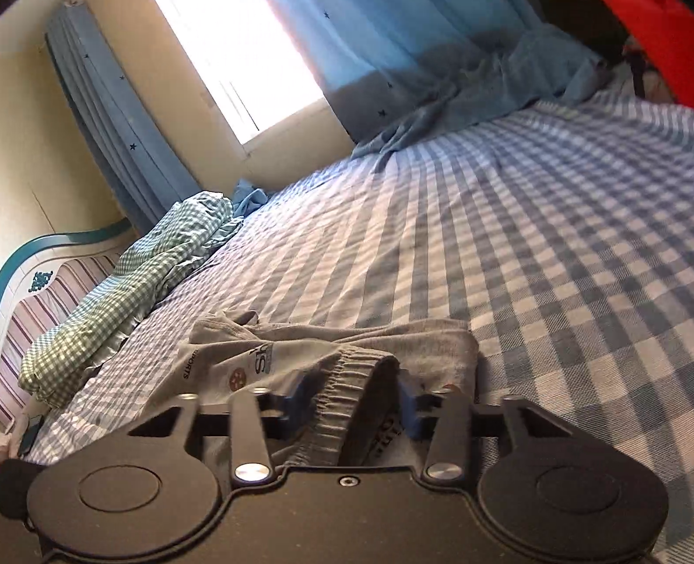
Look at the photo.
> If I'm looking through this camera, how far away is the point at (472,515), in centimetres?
about 4.2 centimetres
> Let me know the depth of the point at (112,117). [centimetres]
about 120.1 centimetres
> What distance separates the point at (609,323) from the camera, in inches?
about 5.5 inches
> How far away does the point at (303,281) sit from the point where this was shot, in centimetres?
about 41.2 centimetres
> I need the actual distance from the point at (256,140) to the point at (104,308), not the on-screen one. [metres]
about 0.981 metres
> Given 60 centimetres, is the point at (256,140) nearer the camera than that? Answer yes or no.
no
